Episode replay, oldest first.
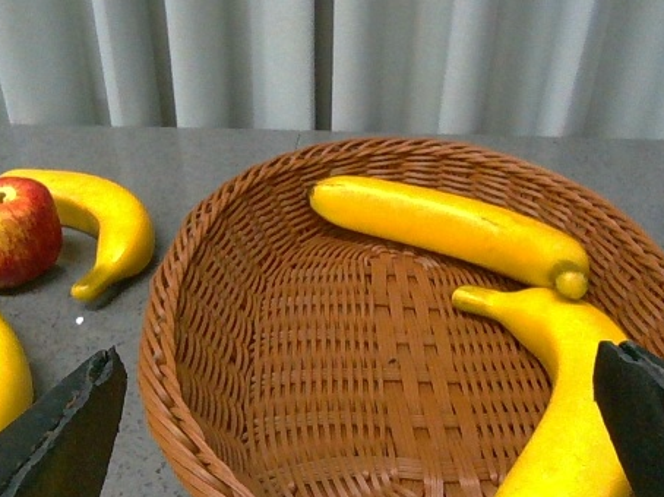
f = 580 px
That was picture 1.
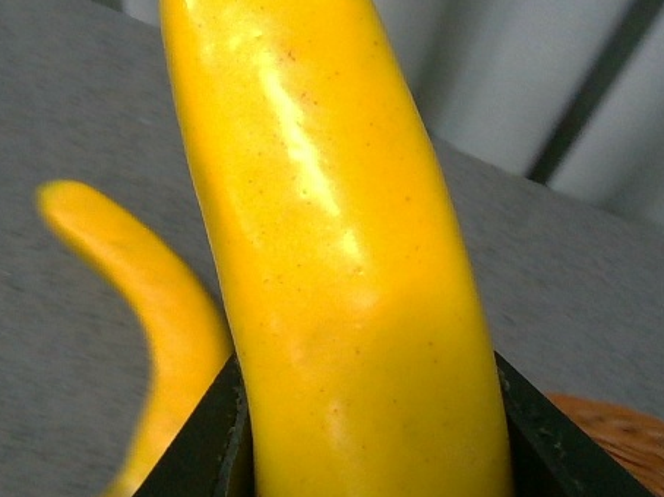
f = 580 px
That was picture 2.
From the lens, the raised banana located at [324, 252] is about 7.2 centimetres away.
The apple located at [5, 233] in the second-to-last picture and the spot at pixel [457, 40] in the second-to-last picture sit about 46.6 centimetres from each other.
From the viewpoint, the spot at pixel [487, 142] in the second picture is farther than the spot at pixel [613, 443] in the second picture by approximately 19.9 centimetres.
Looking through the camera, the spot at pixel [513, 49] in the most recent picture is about 39.3 centimetres away.
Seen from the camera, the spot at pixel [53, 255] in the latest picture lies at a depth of 32.5 centimetres.
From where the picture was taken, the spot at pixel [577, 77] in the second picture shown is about 37.7 centimetres away.
